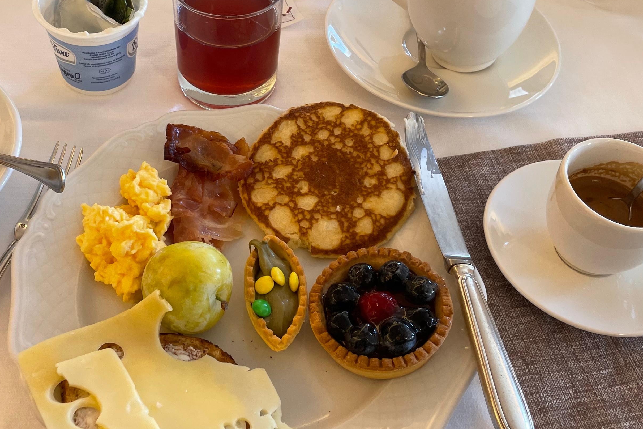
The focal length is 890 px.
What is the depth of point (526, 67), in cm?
61.2
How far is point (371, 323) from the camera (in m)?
0.455
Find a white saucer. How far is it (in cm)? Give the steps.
Location: (390, 54)
Opposite edges: (324, 30), (549, 86)
Apparent size = √((549 − 324)² + (86 − 30)²) = 232 px
True size ≈ 16.0 cm
Distance = focal length × true size / apparent size = 890 × 16.0 / 232 = 61.4 cm
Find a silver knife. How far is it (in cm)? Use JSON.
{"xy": [472, 295], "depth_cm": 46.6}
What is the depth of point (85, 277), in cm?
48.2
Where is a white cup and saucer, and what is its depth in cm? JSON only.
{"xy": [598, 246], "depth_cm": 46.6}
